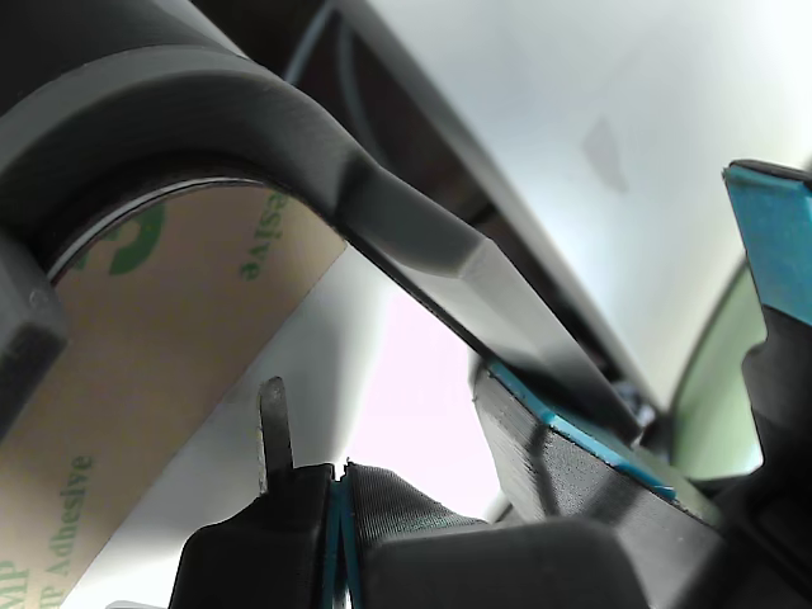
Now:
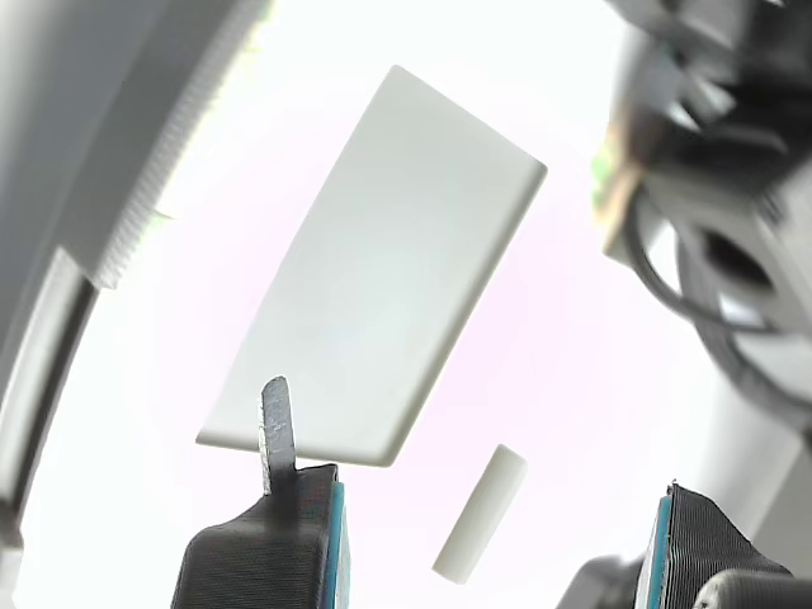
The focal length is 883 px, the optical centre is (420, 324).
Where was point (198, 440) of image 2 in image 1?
out of view
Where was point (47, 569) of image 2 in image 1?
out of view
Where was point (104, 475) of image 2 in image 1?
out of view
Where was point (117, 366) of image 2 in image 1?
out of view
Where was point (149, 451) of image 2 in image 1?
out of view
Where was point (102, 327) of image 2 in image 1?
out of view
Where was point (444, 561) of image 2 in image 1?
out of view
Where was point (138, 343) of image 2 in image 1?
out of view
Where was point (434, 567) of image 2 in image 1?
out of view
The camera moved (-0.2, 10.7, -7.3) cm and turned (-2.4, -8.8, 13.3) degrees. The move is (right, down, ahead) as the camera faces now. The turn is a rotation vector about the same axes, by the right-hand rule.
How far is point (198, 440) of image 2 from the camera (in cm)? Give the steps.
In image 1: out of view, so can't triangulate
Depth ≈ 21.2 cm
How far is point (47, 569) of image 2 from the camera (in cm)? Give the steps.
In image 1: out of view, so can't triangulate
Depth ≈ 18.7 cm
